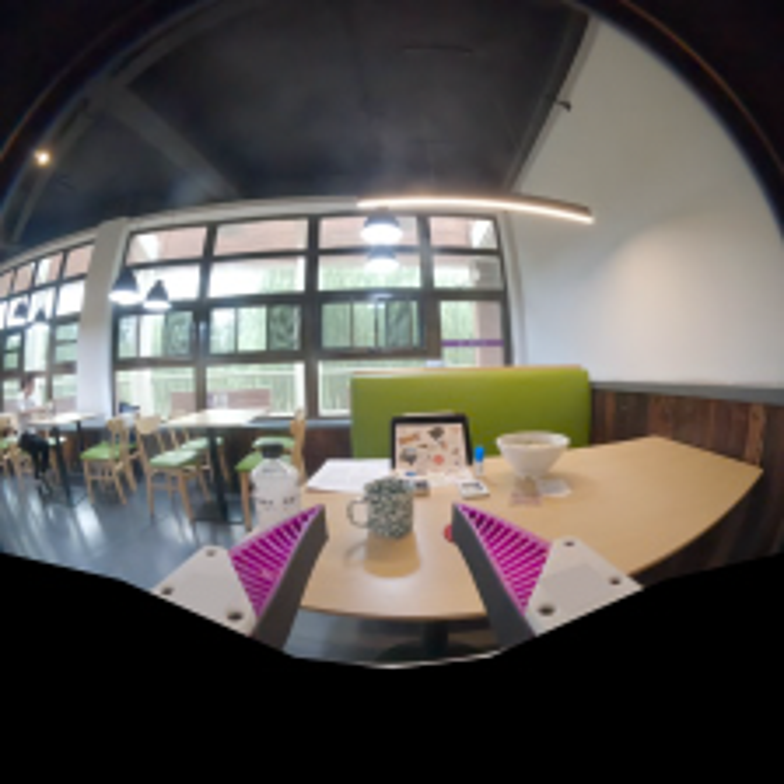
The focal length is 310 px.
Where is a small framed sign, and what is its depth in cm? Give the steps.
Location: (428, 442)
Edge pixels: (393, 444), (470, 444)
Size in pixels = 470 - 393 = 77 px
True size ≈ 23.4 cm
Distance = focal length × true size / size in pixels = 310 × 23.4 / 77 = 94.2 cm
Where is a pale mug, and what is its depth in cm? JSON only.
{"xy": [383, 512], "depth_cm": 49.3}
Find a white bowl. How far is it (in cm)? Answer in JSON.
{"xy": [533, 456], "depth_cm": 67.8}
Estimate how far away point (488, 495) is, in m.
0.64
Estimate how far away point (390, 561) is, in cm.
41.4
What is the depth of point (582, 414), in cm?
140.4
